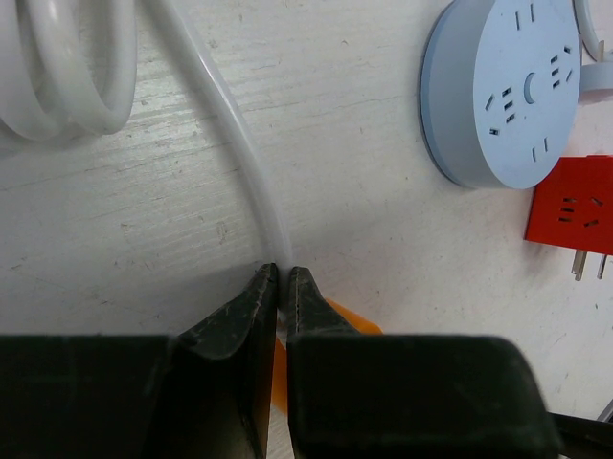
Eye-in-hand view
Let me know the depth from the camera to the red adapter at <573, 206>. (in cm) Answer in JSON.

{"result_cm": 23.7}

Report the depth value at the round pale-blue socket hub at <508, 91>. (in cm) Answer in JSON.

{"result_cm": 17.2}

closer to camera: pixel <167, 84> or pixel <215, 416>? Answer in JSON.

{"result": "pixel <215, 416>"}

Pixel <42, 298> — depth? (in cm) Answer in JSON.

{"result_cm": 11.0}

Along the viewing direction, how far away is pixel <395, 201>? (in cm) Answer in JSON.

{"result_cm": 18.4}

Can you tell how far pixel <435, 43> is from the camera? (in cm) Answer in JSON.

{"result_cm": 17.3}

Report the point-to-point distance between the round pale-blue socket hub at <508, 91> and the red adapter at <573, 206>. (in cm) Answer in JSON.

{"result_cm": 11.2}

